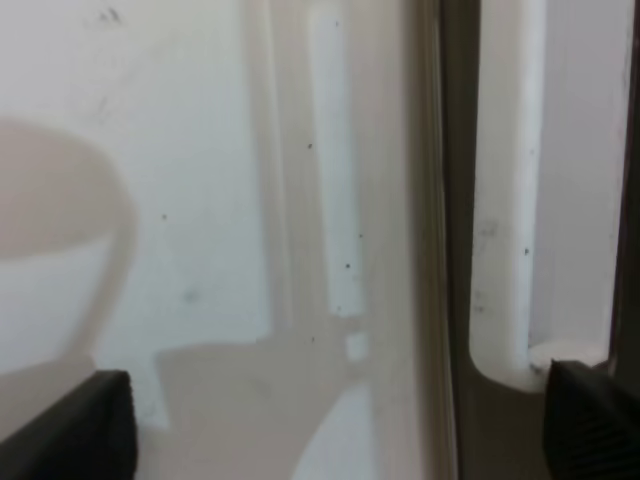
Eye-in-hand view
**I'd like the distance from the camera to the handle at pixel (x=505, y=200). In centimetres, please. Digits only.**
11.7

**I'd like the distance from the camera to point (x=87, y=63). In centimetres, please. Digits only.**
12.7

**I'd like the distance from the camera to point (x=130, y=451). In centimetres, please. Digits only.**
11.8

